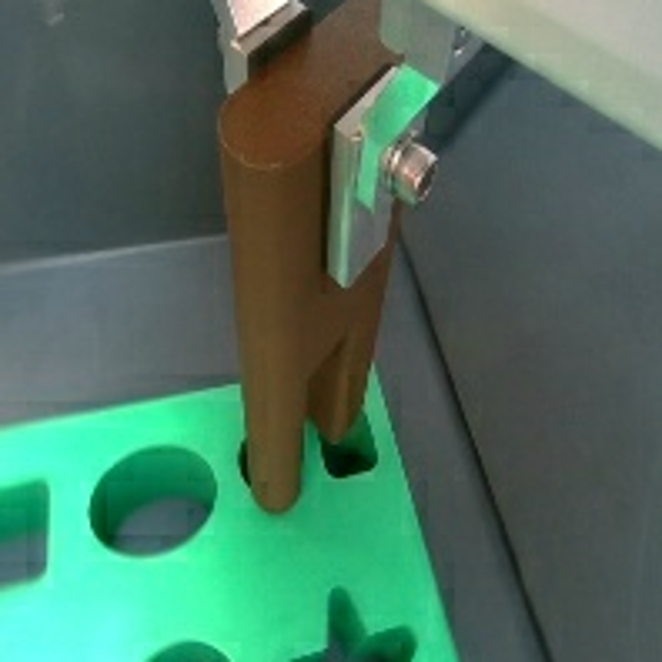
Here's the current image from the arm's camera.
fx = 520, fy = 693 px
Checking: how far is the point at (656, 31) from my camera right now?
64 millimetres
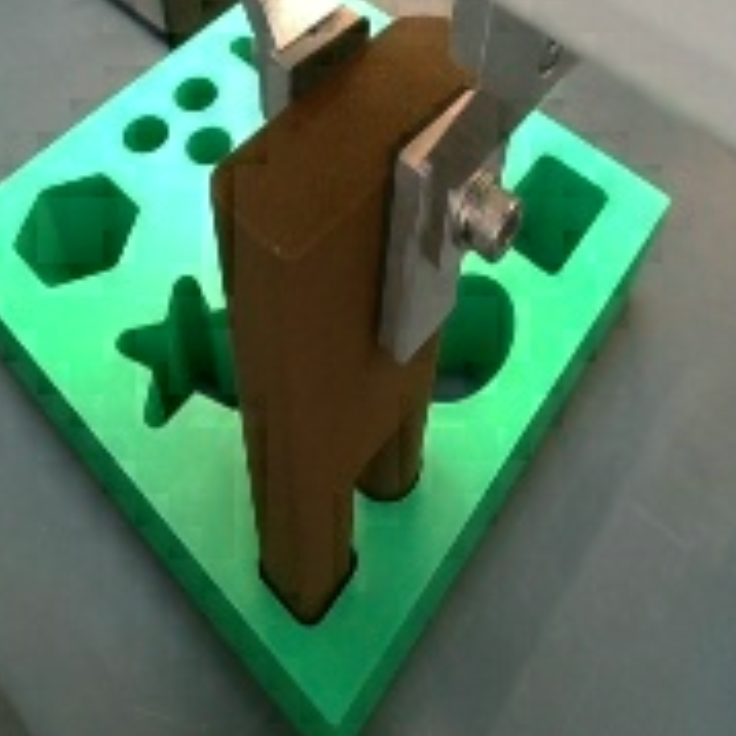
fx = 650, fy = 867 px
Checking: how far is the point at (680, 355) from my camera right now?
328 millimetres
